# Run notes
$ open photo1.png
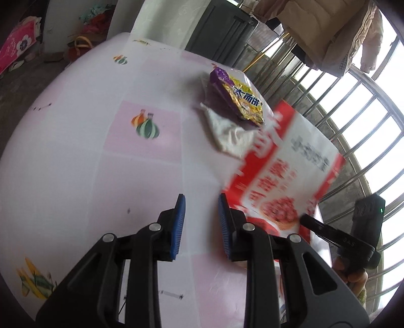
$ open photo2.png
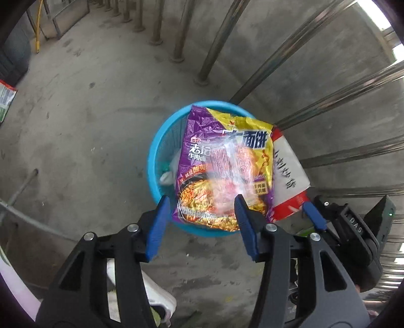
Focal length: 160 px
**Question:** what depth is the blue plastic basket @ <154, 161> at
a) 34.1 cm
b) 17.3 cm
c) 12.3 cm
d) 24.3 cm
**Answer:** d

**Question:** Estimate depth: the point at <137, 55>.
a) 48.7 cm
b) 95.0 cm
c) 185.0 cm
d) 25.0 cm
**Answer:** a

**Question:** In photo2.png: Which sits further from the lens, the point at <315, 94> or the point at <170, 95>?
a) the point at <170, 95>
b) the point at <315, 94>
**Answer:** a

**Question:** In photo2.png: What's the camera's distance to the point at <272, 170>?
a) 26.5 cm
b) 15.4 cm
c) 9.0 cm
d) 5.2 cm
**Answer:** a

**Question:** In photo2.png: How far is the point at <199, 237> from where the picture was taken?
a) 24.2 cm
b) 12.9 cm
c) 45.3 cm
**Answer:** c

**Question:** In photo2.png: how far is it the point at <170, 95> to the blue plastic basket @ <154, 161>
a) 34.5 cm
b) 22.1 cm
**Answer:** a

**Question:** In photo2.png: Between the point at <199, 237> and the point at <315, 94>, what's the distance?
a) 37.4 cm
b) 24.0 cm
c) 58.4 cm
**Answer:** c

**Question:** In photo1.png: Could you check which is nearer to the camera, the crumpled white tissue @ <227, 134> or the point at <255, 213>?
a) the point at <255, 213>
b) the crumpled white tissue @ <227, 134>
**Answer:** a

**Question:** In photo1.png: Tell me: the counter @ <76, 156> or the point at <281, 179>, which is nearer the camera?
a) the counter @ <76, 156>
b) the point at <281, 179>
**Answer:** a

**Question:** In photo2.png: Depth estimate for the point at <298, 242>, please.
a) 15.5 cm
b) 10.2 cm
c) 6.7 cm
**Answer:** c

